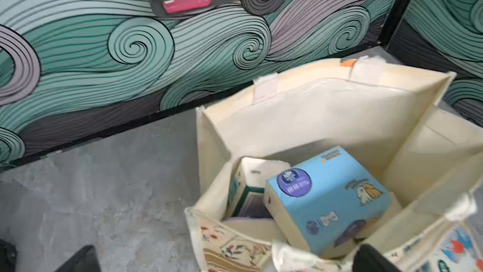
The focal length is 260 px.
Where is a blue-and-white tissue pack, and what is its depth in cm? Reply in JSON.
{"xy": [326, 199], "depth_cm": 34.5}
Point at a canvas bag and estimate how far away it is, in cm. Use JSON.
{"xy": [362, 104], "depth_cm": 39.1}
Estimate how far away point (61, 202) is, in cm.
55.4
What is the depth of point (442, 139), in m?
0.306
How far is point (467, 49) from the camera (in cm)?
67.7
